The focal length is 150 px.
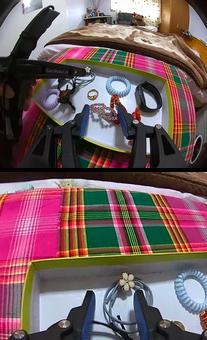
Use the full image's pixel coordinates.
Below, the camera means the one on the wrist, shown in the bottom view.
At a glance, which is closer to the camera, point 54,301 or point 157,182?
point 54,301

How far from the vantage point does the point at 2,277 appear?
134 mm

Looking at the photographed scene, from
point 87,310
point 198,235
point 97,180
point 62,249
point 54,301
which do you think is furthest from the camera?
point 97,180

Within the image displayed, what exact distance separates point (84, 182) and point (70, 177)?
0.122 ft

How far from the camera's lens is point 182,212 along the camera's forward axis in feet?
0.743

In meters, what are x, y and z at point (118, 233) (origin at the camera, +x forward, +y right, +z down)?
(0.184, 0.019, -0.027)

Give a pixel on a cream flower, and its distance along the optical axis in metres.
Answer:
(127, 281), 0.135 metres

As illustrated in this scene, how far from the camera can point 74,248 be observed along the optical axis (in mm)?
165

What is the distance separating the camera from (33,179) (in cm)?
29.8

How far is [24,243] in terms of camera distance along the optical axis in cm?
15.9

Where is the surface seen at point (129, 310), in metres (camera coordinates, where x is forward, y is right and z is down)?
(0.133, 0.024, 0.050)

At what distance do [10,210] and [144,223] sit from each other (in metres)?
0.190

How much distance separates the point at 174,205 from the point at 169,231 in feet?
0.242

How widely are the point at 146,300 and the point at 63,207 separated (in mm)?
156

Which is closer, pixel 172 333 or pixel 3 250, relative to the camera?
pixel 172 333

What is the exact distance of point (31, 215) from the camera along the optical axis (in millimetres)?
182

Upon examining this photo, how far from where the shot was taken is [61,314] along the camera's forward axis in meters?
0.125

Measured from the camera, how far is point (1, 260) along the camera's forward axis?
0.143 metres
